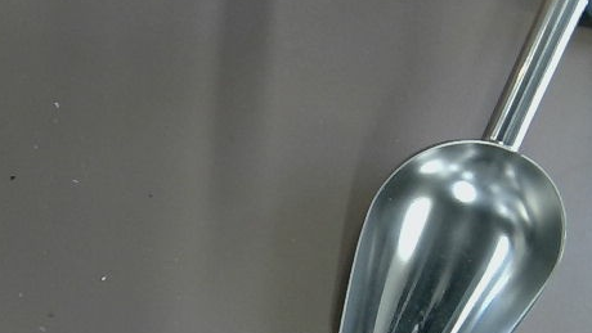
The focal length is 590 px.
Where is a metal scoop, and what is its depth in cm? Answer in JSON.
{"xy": [465, 230], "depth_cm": 30.1}
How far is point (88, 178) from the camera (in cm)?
30.6
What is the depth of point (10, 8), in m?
0.296
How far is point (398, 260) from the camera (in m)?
0.304
